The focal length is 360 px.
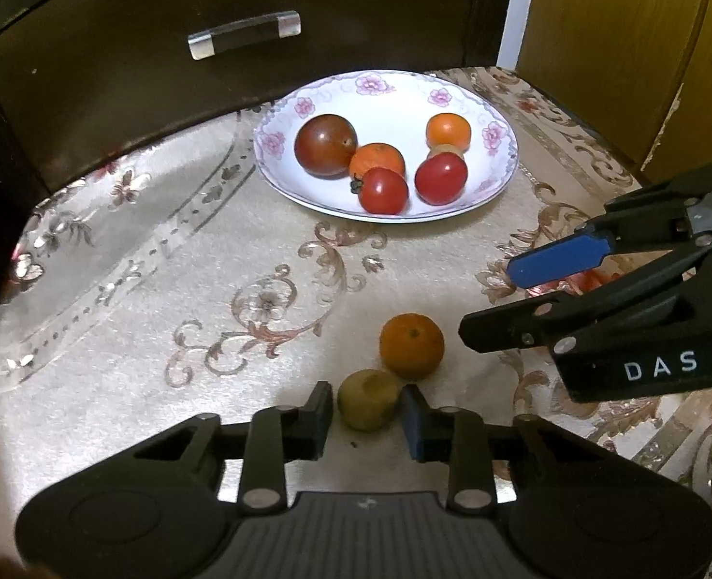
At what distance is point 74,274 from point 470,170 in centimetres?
29.4

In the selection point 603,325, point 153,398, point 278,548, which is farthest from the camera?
point 153,398

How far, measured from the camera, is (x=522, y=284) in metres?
0.17

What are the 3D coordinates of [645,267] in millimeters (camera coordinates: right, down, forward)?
(85, -8, 81)

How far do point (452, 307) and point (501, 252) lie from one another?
0.05 metres

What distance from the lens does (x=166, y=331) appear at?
0.18 meters

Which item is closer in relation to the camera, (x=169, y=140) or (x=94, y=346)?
(x=94, y=346)

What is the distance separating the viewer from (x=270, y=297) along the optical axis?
0.20 meters

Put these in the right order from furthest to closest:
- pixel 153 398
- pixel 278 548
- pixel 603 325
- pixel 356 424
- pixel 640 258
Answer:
pixel 640 258 > pixel 153 398 > pixel 356 424 > pixel 603 325 > pixel 278 548

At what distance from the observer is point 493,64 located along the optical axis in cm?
32.8

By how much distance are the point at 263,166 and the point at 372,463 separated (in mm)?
176

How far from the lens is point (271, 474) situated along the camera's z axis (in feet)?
0.22

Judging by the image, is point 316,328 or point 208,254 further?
point 208,254

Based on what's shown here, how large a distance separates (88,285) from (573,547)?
0.903ft

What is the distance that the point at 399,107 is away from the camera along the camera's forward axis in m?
0.27

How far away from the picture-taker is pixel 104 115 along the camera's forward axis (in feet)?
0.74

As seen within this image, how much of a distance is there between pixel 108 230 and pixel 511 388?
0.947 feet

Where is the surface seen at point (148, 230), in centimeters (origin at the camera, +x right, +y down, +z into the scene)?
(-14.7, -4.3, 22.2)

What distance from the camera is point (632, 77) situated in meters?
0.46

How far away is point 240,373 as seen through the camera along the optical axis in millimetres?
171

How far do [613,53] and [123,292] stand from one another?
0.88m

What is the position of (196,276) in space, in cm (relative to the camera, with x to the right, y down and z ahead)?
(-9.6, -0.8, 20.2)

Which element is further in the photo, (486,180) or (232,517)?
(486,180)
